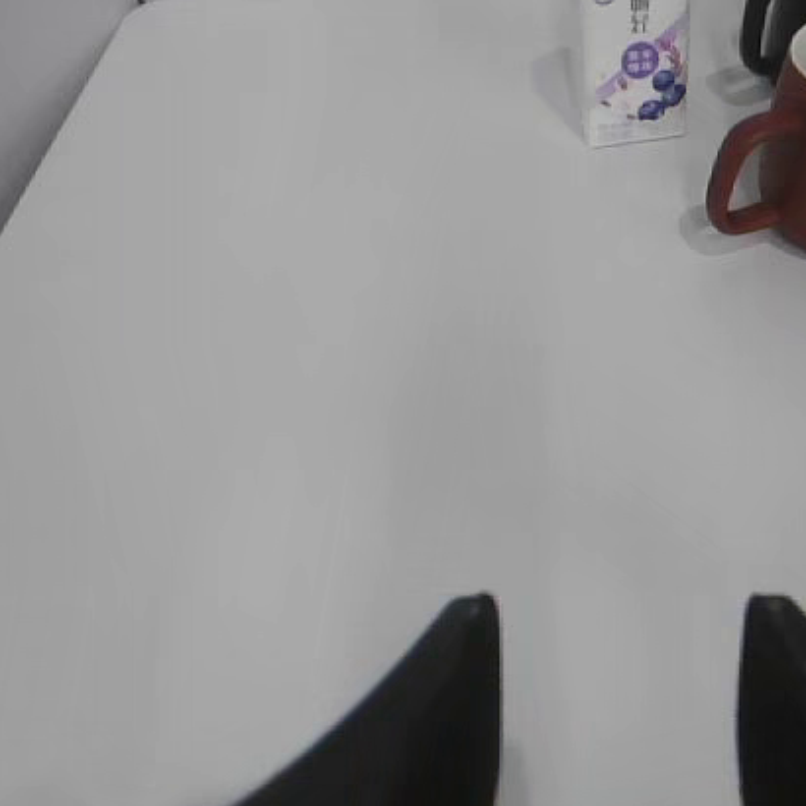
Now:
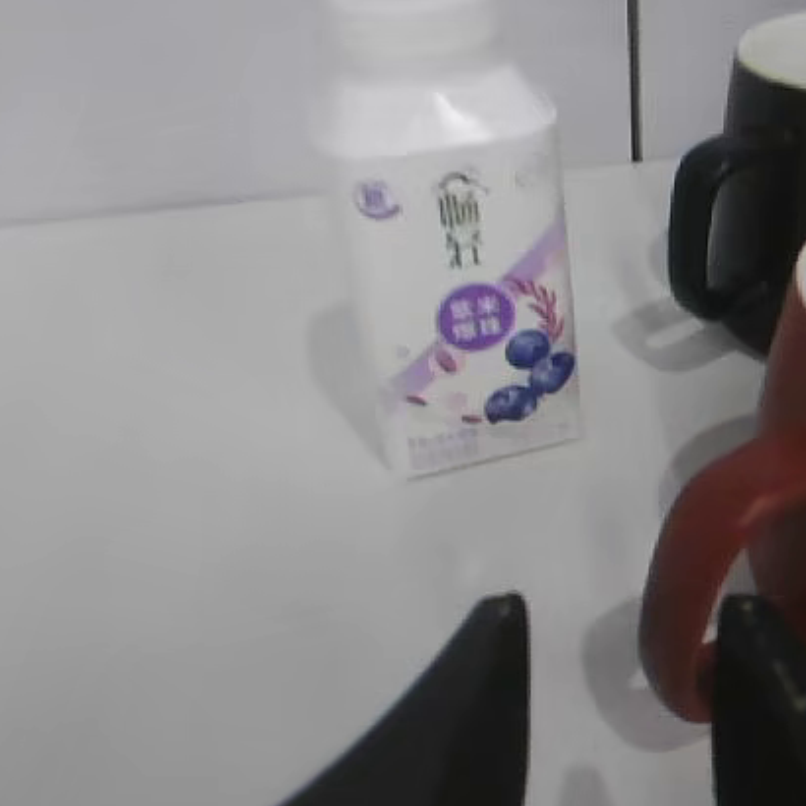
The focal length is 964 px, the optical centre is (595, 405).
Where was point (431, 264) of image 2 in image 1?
[623, 30]
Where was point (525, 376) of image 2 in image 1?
[660, 95]
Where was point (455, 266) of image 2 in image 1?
[633, 32]
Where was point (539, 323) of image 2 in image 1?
[670, 66]
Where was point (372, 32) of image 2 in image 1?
out of view
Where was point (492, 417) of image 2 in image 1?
[641, 117]
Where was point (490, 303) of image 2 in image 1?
[648, 53]
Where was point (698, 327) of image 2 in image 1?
[755, 82]
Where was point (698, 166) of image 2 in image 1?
out of view
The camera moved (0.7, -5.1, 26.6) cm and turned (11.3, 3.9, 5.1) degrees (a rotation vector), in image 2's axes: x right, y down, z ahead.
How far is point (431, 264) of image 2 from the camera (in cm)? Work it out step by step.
Same point in image 1: (623, 30)
Lens distortion: small
Corrected for the turn = (623, 30) rotated by (-11.3, -3.9, -5.1) degrees = (534, 237)
Disparity in x = 534 − 431 = 103 px
Pixels from centre = 534 − 595 = -61 px
Depth = (focal length × move right − pixels from centre × move ahead) / disparity = (964 × 0.7 − (-61) × 26.6) / 103 = (674.8 − (-1622.6)) / 103 = 2297.4 / 103 = 22.3 cm
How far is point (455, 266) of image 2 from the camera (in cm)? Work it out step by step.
Same point in image 1: (633, 32)
Lens distortion: small
Corrected for the turn = (633, 32) rotated by (-11.3, -3.9, -5.1) degrees = (544, 238)
Disparity in x = 544 − 455 = 89 px
Pixels from centre = 544 − 595 = -51 px
Depth = (focal length × move right − pixels from centre × move ahead) / disparity = (964 × 0.7 − (-51) × 26.6) / 89 = (674.8 − (-1356.6)) / 89 = 2031.4 / 89 = 22.8 cm
